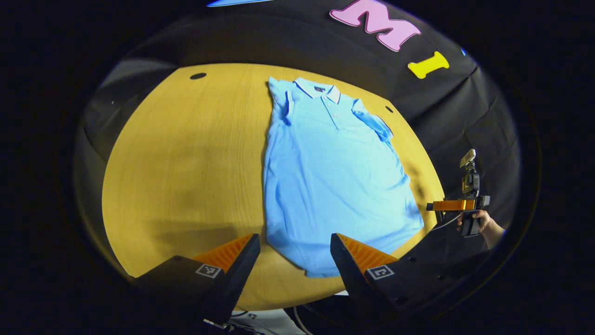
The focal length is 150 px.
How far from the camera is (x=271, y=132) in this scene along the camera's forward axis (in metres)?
0.266

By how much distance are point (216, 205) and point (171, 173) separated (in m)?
0.104

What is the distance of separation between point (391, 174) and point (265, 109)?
0.365 m

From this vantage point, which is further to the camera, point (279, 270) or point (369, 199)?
point (369, 199)

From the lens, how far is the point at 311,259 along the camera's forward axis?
184 mm

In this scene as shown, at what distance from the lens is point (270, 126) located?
278 millimetres

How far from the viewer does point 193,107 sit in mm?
246

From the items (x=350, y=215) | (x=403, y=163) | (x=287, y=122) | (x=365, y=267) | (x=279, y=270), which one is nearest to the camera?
(x=365, y=267)

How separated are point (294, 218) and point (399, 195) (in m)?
0.288

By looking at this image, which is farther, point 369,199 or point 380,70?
point 380,70

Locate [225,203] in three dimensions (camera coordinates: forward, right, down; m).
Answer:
(0.193, -0.103, 0.053)

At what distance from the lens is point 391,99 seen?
0.677 metres

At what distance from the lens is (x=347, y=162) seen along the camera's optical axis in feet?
0.978

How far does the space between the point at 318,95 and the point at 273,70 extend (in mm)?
217

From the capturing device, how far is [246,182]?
21.8 cm

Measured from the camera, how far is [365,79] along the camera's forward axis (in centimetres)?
52.1

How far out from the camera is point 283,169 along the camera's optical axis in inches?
9.52

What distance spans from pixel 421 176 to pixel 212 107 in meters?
0.709

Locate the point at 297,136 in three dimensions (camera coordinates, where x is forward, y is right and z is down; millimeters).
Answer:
(285, 1, -77)

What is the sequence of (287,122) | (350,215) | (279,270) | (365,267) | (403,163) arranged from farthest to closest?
(403,163), (287,122), (350,215), (279,270), (365,267)

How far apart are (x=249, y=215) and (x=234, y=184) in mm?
57

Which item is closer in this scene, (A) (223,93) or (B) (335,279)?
(B) (335,279)

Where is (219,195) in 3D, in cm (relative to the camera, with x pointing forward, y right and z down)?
(19.5, -11.5, 4.0)
